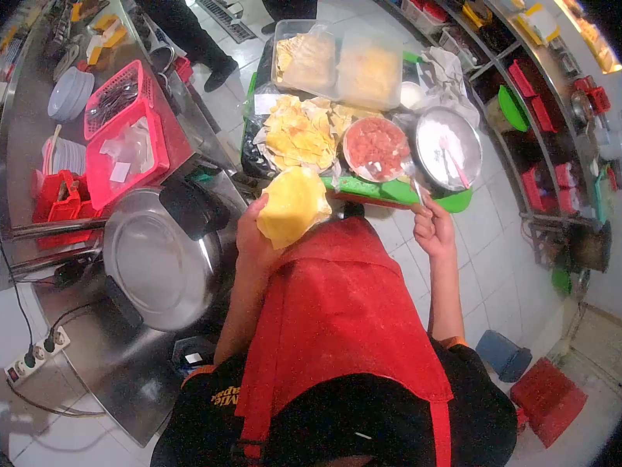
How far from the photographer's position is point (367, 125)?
22.08 inches

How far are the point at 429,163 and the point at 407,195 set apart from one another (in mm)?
132

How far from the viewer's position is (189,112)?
3.237ft

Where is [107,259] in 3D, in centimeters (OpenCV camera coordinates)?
(-55.2, 6.5, 47.0)

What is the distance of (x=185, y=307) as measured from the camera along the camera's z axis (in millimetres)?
489

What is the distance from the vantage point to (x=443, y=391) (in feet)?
0.583

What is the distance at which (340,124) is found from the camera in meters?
0.594

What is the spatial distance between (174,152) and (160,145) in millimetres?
55

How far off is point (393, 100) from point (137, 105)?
2.321 feet

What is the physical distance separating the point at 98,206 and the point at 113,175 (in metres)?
0.141

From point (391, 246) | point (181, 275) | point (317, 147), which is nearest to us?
point (181, 275)

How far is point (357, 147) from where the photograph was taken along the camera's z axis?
22.59 inches

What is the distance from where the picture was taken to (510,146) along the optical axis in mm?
1239

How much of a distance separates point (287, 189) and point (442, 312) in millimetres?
374

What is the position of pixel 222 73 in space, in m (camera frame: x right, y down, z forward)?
(-0.620, -1.177, 1.361)

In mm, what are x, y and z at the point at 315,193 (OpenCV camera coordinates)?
(7, -64, 380)

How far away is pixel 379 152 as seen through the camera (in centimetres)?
56.5

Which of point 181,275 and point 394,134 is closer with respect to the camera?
point 181,275

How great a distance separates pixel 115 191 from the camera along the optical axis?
1.845 feet

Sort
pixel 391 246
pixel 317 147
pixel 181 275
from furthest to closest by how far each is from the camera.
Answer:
pixel 391 246
pixel 317 147
pixel 181 275

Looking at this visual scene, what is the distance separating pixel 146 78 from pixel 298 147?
0.568 m
